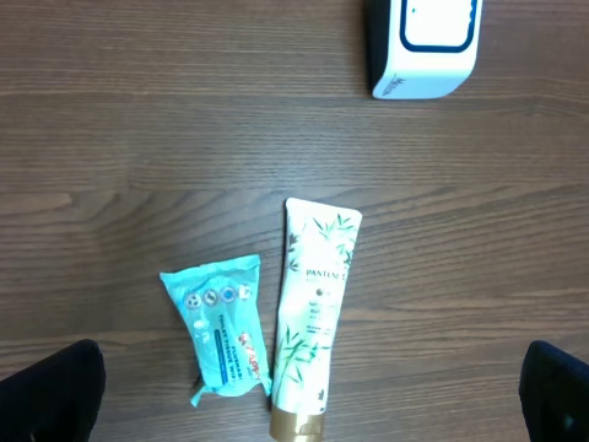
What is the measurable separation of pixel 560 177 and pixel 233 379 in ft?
1.370

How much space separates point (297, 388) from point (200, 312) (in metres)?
0.107

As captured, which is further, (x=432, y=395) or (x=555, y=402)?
(x=432, y=395)

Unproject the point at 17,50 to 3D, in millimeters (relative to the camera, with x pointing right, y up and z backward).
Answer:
(-241, 148, -352)

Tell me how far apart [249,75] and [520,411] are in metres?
0.365

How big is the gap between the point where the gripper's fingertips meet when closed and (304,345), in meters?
0.267

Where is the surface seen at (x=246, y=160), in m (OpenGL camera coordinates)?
(-0.046, 0.058, -0.383)

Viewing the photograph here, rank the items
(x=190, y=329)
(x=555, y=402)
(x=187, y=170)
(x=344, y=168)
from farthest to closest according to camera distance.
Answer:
(x=344, y=168), (x=187, y=170), (x=190, y=329), (x=555, y=402)

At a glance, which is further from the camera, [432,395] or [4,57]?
[432,395]

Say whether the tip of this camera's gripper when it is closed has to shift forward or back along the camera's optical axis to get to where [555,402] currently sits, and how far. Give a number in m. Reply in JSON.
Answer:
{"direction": "back", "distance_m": 0.022}

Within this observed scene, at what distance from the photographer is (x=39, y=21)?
35.6 cm

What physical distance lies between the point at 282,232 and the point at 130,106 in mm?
181

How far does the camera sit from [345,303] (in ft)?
1.293

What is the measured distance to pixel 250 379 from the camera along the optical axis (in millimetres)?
346

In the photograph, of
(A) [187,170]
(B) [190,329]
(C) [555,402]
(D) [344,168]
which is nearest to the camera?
(C) [555,402]

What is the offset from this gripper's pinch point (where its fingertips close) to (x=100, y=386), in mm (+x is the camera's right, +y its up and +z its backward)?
(-49, -6, -2)

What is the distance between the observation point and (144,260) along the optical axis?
363mm

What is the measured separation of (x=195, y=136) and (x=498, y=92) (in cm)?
33.3

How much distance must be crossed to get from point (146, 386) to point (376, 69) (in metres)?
0.364

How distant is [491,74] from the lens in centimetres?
43.5

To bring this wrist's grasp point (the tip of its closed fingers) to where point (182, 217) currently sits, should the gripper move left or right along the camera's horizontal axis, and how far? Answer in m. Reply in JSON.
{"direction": "left", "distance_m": 0.105}

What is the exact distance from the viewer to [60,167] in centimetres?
35.4

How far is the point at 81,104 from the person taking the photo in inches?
14.13

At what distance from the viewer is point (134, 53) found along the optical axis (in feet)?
1.209

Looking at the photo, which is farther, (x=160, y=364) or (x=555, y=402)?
(x=160, y=364)

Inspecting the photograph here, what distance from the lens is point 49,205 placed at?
0.351 meters

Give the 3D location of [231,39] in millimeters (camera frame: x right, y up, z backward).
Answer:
(-61, 174, -385)
